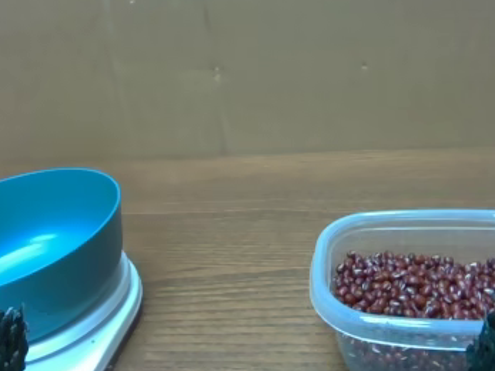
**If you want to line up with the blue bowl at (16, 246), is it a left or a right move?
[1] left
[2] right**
1

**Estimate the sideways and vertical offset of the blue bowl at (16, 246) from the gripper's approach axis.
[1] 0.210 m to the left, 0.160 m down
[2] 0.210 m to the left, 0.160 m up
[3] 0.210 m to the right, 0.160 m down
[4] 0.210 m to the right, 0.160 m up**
1

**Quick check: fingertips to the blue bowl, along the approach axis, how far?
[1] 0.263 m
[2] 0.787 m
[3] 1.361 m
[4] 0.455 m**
1

